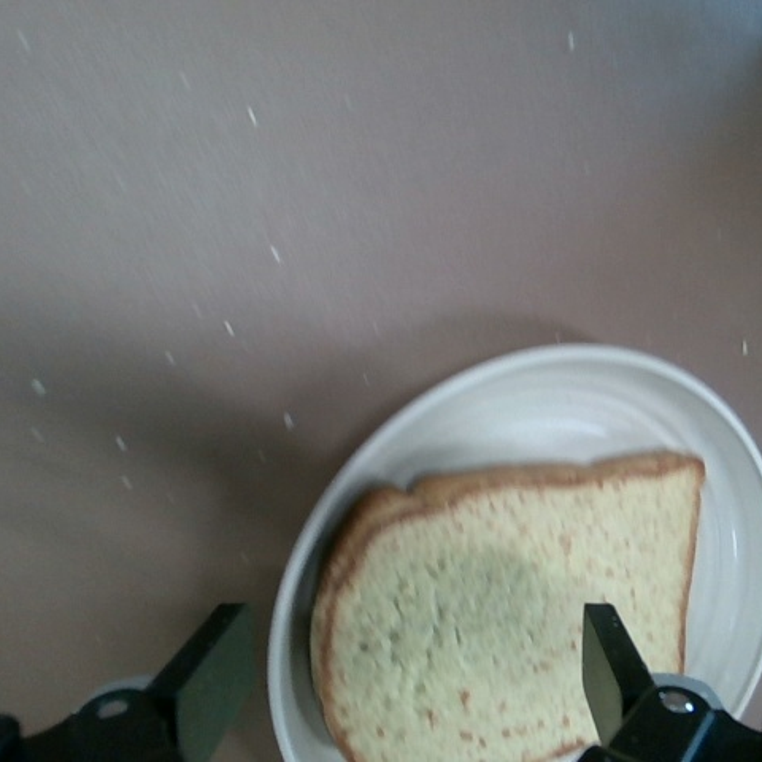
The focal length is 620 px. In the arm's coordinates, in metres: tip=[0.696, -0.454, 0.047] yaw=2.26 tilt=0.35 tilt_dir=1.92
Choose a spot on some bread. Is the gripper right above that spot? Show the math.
Bread: at (459, 580)
Where the gripper would land: (387, 561)
Gap right in the picture ≈ 0.024 m
Gap up in the picture ≈ -0.010 m
Picture right, in the arm's axes = (cos(yaw), sin(yaw)) = (cos(2.26), sin(2.26)) = (-0.636, 0.772)
Picture up, in the arm's axes = (-sin(yaw), cos(yaw)) = (-0.772, -0.636)
Move = gap right × picture right + gap up × picture up = 0.024 × (-0.636, 0.772) + (-0.010) × (-0.772, -0.636) = (-0.008, 0.025) m
New position = tip + move = (0.696, -0.454) + (-0.008, 0.025) = (0.688, -0.429) m
Length of the move = √((-0.008)² + 0.025²) = 0.026 m
Lined up (within 0.02 m)? 0.026 ≥ 0.02, so no
